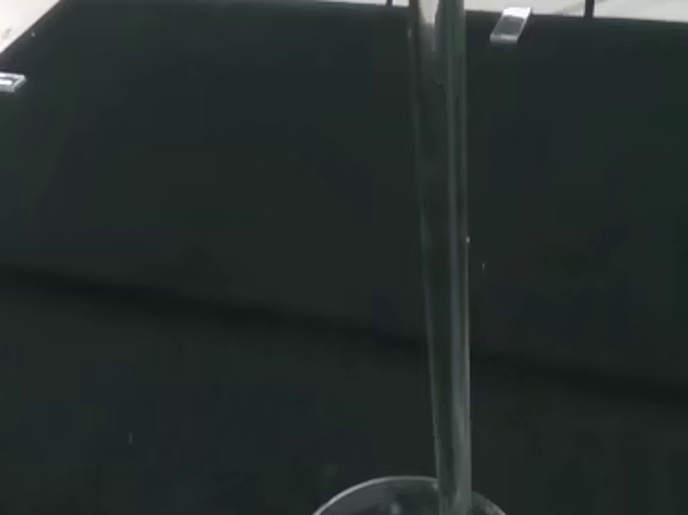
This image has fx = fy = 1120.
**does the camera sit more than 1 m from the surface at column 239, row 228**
No

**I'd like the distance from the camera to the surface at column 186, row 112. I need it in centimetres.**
Roughly 71.0 cm from the viewpoint.

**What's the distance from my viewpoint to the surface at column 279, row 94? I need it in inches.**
The surface at column 279, row 94 sits about 28.2 in away.

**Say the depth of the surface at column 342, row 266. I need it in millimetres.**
I'd say 574 mm.

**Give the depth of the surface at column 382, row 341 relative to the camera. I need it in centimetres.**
52.7 cm.

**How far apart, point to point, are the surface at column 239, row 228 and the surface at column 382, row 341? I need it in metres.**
My estimate is 0.123 m.

